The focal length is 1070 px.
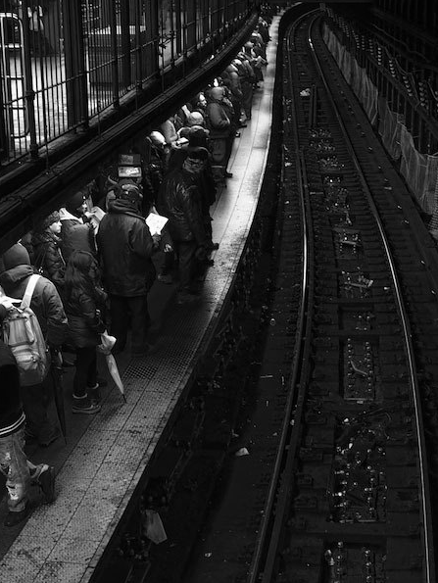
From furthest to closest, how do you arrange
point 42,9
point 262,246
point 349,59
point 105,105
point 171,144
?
point 349,59 → point 262,246 → point 171,144 → point 105,105 → point 42,9

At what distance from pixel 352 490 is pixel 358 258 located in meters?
7.92

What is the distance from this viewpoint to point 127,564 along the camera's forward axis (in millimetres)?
7822

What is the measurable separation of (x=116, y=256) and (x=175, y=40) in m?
7.86

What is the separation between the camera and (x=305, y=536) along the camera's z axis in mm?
8734

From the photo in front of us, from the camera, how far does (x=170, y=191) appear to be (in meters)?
11.4

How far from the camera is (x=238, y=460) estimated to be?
10.1 metres

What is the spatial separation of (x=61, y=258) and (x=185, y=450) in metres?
2.06

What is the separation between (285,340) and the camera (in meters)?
13.3

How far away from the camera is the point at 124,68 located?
12.0 metres

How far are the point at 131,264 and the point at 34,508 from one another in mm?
2629

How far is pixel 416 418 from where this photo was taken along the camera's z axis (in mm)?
10401

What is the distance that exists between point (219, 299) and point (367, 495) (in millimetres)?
3246

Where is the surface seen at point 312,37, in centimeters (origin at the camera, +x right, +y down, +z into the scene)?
(548, -1496, 6255)

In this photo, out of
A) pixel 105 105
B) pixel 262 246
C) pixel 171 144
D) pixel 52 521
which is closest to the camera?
pixel 52 521

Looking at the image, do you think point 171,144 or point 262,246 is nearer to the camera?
point 171,144

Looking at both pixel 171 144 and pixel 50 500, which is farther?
pixel 171 144

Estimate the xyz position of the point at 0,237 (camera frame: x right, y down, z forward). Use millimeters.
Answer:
(-1331, -330, 6590)

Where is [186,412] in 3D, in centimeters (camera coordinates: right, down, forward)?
(-30, 112, 1002)

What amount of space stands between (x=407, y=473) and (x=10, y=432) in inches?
162

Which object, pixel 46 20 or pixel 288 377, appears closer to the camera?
pixel 46 20

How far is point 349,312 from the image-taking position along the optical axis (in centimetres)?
1440

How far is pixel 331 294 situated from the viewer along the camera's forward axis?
14907mm
